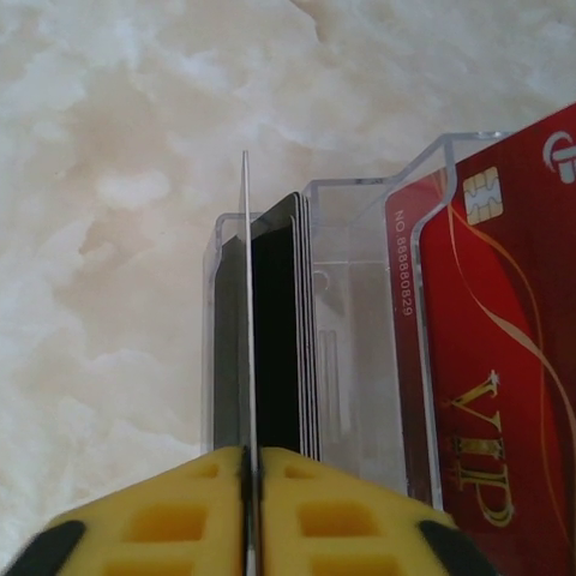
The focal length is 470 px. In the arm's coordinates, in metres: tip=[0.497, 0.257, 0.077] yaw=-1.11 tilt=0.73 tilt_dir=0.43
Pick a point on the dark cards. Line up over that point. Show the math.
Dark cards: pixel (281, 324)
Where the gripper would land: (246, 454)
Error right in the image ≈ 0.007 m
Error up in the image ≈ 0.032 m
Image right, in the arm's axes = (cos(yaw), sin(yaw)) = (cos(-1.11), sin(-1.11)) = (0.445, -0.896)
Image up, in the arm's axes = (-sin(yaw), cos(yaw)) = (0.896, 0.445)
Move = error right * image right + error up * image up = 0.007 * (0.445, -0.896) + 0.032 * (0.896, 0.445) = (0.032, 0.008) m
New position = tip + move = (0.497, 0.257) + (0.032, 0.008) = (0.529, 0.265) m
Length of the move = sqrt(0.032^2 + 0.008^2) = 0.033 m
Lined up before the move (within 0.02 m)? 0.033 >= 0.02, so no
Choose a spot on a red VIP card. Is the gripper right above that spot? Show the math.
Red VIP card: pixel (503, 360)
Where the gripper would land: (246, 454)
Error right in the image ≈ 0.049 m
Error up in the image ≈ 0.020 m
Image right, in the arm's axes = (cos(yaw), sin(yaw)) = (cos(-1.11), sin(-1.11)) = (0.445, -0.896)
Image up, in the arm's axes = (-sin(yaw), cos(yaw)) = (0.896, 0.445)
Move = error right * image right + error up * image up = 0.049 * (0.445, -0.896) + 0.020 * (0.896, 0.445) = (0.040, -0.035) m
New position = tip + move = (0.497, 0.257) + (0.040, -0.035) = (0.537, 0.222) m
Length of the move = sqrt(0.040^2 + (-0.035)^2) = 0.053 m
Lined up (within 0.02 m)? 0.053 >= 0.02, so no
